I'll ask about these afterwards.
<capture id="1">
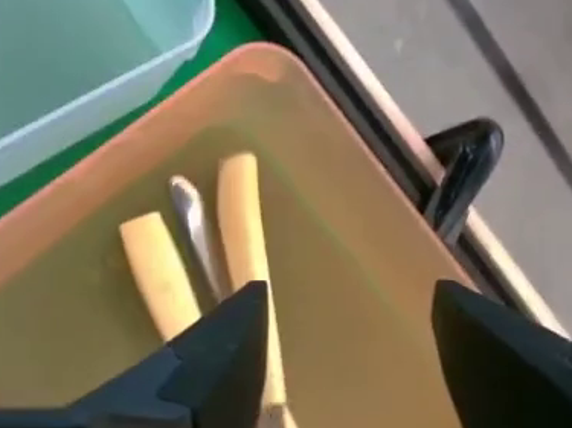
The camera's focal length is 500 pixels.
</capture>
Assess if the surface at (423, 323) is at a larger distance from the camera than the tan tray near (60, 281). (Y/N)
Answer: Y
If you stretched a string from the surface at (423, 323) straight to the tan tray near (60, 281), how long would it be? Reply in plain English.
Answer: Straight-line distance, the surface at (423, 323) to the tan tray near (60, 281): 17.2 cm.
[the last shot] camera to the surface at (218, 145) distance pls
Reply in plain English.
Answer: The range from the camera to the surface at (218, 145) is 23.6 cm.
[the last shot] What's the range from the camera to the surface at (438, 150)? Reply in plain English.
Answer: The surface at (438, 150) sits 27.6 cm from the camera.
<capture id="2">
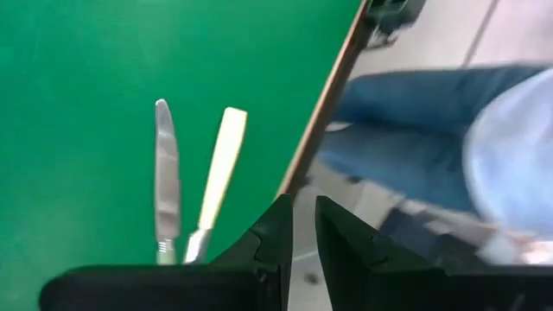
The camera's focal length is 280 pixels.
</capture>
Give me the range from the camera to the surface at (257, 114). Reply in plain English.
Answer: Along the camera's viewing axis, the surface at (257, 114) is 26.1 cm out.
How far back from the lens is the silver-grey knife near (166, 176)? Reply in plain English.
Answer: The estimated depth of the silver-grey knife near (166, 176) from the camera is 23.0 cm.
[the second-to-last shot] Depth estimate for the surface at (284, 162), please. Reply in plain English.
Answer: The photo places the surface at (284, 162) at a depth of 24.0 cm.
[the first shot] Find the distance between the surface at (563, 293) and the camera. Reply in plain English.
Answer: The range from the camera to the surface at (563, 293) is 147.3 cm.
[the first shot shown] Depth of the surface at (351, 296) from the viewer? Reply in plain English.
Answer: The distance from the camera to the surface at (351, 296) is 25.1 cm.
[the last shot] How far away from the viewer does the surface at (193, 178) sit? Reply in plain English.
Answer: The surface at (193, 178) lies at roughly 24.3 cm from the camera.
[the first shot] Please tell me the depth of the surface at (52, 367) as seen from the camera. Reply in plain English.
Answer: The surface at (52, 367) lies at roughly 20.4 cm from the camera.
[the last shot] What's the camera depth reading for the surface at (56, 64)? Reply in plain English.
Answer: The depth of the surface at (56, 64) is 17.4 cm.
